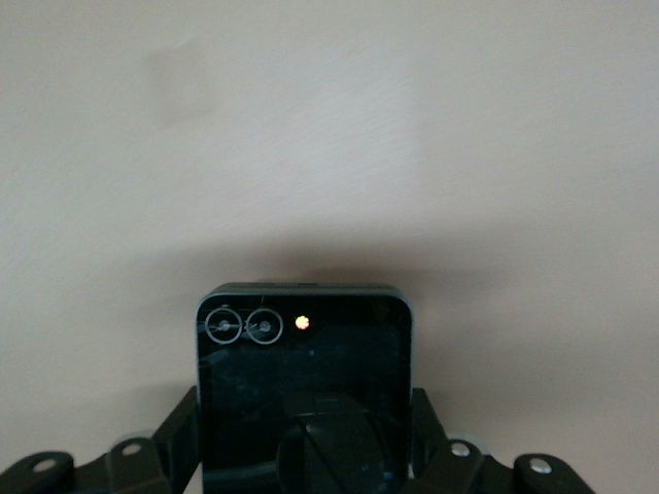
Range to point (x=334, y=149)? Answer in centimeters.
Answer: 16.2 cm or so.
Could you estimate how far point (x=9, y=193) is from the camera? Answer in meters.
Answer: It's 0.163 m away.
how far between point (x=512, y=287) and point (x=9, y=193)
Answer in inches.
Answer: About 8.4 in.
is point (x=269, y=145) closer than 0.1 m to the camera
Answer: no
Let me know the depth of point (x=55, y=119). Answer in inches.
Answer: Depth: 6.3 in.
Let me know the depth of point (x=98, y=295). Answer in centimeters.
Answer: Point (x=98, y=295) sits about 16.8 cm away.
